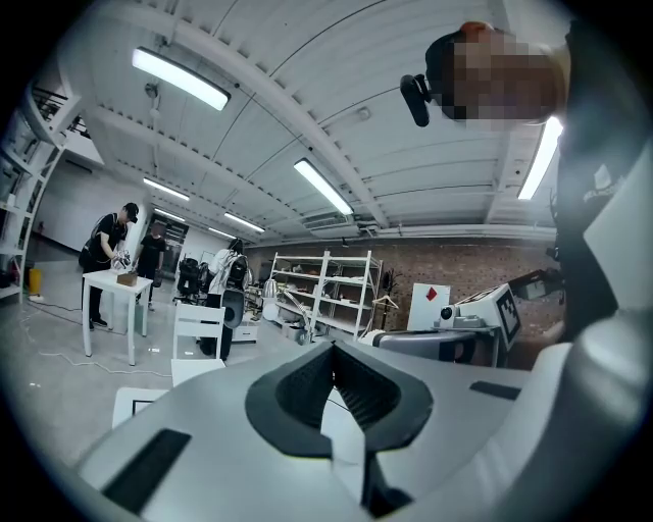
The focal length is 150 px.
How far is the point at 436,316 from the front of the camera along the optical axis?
71.07 inches

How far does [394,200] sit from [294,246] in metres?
3.57

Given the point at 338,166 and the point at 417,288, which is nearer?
the point at 338,166

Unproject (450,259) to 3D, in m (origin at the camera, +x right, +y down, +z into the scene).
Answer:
(2.165, -0.087, 2.328)

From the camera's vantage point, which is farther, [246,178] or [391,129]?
[246,178]

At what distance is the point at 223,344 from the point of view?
1.52 m

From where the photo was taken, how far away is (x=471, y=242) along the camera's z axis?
213.6cm

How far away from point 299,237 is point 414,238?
3.43 metres

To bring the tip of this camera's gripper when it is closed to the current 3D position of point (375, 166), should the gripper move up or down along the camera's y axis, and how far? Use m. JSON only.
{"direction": "up", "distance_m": 1.386}

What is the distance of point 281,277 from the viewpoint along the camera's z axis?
471.7cm

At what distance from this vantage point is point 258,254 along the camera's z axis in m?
5.82

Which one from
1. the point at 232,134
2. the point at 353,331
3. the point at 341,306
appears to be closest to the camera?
the point at 232,134

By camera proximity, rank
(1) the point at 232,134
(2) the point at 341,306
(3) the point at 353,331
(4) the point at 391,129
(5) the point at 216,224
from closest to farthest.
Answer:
1. (4) the point at 391,129
2. (1) the point at 232,134
3. (3) the point at 353,331
4. (2) the point at 341,306
5. (5) the point at 216,224

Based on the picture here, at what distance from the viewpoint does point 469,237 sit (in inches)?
82.04

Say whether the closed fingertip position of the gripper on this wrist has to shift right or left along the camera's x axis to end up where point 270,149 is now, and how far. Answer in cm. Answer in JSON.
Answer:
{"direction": "left", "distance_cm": 83.0}

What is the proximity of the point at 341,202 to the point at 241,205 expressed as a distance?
9.711 feet

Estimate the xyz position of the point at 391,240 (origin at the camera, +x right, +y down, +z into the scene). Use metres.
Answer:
(1.331, -0.517, 3.127)

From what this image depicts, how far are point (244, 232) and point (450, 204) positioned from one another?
5.66m

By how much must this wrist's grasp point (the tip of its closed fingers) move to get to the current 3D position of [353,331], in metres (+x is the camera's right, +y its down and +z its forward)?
(0.414, 1.104, 2.380)

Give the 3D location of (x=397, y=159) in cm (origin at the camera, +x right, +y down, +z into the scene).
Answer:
(86.1, -132.0, 162.3)

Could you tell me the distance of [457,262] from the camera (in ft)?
7.34

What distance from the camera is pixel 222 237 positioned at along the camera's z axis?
15.234ft

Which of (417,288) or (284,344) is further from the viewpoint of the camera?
(284,344)

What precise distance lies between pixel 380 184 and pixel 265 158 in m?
1.81

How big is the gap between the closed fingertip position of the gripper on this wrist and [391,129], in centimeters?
198.6

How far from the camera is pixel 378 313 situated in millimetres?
2851

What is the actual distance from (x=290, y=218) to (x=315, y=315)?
7.864ft
